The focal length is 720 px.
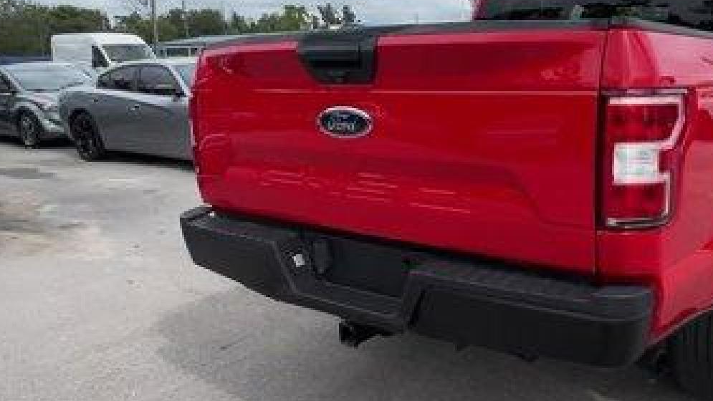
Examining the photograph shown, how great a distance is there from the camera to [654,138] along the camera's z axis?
1.87 m

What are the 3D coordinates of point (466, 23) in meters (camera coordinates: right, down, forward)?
(0.34, -0.56, 2.24)

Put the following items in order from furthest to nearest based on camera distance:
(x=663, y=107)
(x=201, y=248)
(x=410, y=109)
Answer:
(x=201, y=248) → (x=410, y=109) → (x=663, y=107)

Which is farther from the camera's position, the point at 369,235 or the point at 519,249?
the point at 369,235

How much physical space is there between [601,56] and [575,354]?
834 millimetres

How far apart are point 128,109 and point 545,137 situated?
28.8 feet

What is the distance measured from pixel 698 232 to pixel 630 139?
52 centimetres

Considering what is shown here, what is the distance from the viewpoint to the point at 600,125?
1872 millimetres

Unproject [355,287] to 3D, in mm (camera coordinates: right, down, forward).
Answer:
(4, 317, 2685)

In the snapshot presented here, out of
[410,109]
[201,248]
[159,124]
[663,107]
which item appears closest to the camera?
[663,107]

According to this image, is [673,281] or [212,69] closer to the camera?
[673,281]

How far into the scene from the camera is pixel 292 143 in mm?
2775

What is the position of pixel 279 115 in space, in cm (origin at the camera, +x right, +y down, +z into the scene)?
(-28, -32, 280)

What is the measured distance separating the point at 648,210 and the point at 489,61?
625 millimetres

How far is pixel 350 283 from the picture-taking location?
2707mm

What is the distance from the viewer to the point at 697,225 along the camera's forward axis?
213 centimetres

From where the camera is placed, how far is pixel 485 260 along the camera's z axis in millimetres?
2272

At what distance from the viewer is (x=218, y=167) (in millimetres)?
3189

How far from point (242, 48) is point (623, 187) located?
1672 millimetres

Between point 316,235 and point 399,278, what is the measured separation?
43 cm

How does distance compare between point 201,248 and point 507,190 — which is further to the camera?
point 201,248

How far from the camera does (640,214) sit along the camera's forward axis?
6.26ft

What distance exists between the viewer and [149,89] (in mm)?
9909
